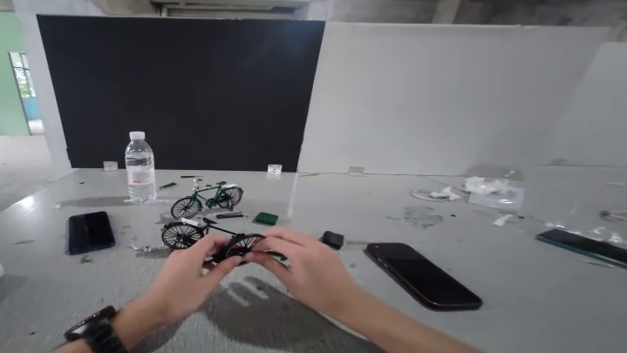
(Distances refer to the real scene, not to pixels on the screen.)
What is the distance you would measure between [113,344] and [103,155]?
83.7 cm

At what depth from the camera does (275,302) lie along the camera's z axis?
0.36 m

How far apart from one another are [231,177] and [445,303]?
0.63 m

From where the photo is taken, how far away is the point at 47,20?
536 millimetres

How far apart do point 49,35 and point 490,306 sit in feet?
3.96

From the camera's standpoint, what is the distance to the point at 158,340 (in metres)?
0.26

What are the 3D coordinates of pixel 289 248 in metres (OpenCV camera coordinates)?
(-0.030, 0.109, 0.322)

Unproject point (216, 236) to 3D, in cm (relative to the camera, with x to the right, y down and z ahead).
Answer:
(-11.8, 10.0, 32.0)

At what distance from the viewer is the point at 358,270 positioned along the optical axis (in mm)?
476

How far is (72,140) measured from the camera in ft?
2.23

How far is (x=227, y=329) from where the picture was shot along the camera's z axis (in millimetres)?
299

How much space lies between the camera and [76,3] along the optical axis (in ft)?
4.28

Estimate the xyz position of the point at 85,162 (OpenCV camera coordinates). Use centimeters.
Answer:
(-76.9, -6.3, 73.7)

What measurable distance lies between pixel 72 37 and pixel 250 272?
0.95m

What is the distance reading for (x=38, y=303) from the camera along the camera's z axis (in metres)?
0.24

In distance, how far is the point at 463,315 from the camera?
43.3 cm
